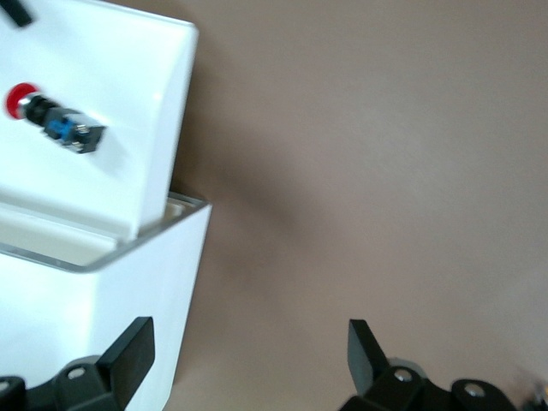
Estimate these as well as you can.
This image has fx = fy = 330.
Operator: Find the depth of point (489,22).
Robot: 0.400 meters
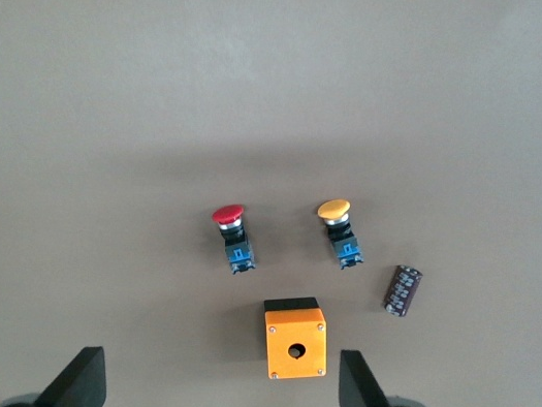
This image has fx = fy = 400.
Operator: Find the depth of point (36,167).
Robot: 0.465 meters
